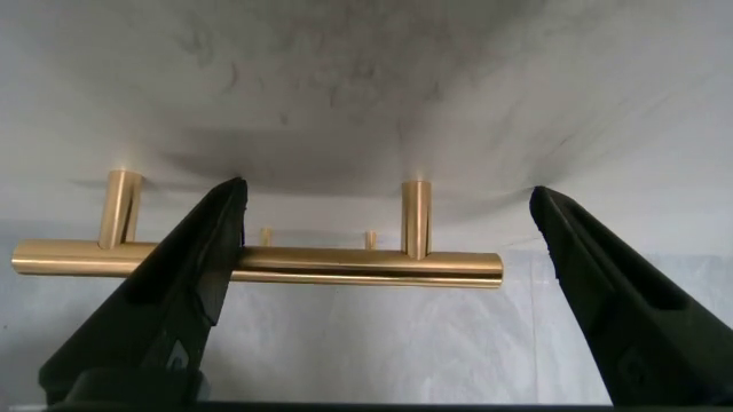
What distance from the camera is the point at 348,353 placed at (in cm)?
51.1

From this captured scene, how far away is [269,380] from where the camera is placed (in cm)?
50.4

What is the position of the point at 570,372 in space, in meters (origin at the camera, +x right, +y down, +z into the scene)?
(0.288, 0.232, 0.516)

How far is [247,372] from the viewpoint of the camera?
0.50 metres

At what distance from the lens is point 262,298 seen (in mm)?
512

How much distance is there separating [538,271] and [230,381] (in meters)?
0.46

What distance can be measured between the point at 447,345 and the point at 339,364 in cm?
15.0

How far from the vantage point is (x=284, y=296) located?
0.51 meters

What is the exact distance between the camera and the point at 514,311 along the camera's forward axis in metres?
0.52

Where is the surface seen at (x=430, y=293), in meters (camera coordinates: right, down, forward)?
(0.092, 0.122, 0.521)

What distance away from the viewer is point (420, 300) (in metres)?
0.52

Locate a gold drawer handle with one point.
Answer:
(321,266)

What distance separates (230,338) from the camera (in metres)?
0.51

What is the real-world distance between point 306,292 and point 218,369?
157mm

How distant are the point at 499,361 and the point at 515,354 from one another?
25mm
